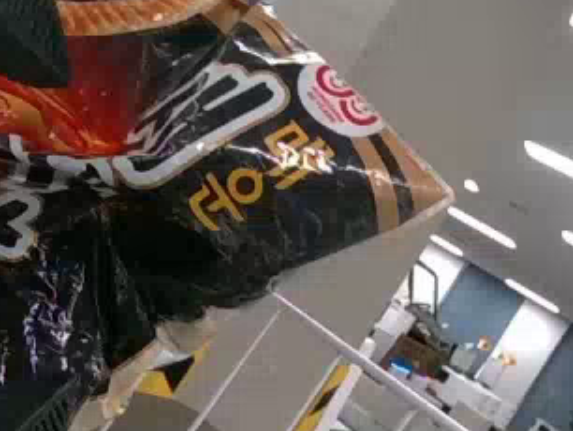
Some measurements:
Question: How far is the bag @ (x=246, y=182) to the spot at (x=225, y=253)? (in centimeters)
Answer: 1.9 cm.

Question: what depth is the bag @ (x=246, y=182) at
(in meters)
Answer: 0.183 m.

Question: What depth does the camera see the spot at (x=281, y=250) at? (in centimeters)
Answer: 18.6 cm.

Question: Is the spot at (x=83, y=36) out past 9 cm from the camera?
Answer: Yes.

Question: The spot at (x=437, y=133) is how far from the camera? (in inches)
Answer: 72.5 in.

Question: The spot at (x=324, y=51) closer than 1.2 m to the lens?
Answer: No.

